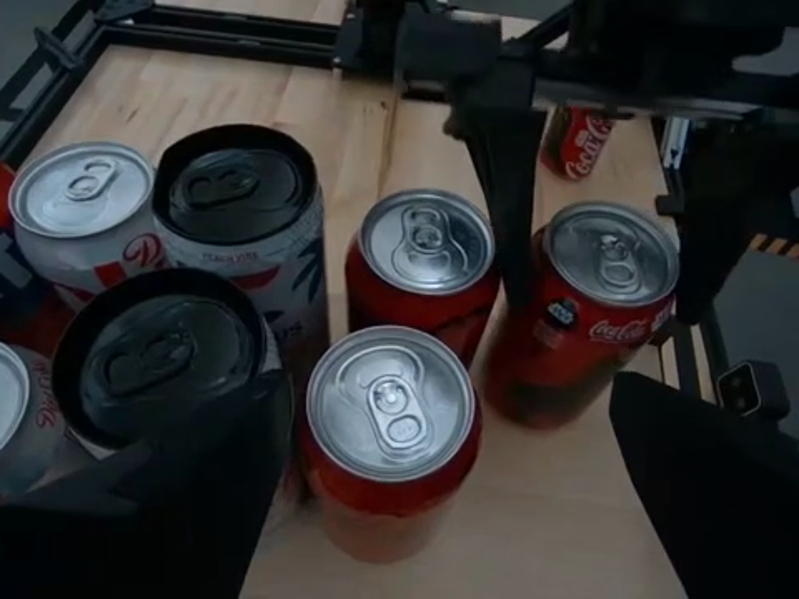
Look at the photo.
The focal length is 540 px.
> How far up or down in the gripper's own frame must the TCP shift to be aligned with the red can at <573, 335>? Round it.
3 cm down.
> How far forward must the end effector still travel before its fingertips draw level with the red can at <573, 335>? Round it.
10 cm.
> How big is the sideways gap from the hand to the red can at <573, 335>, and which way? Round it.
6 cm right.
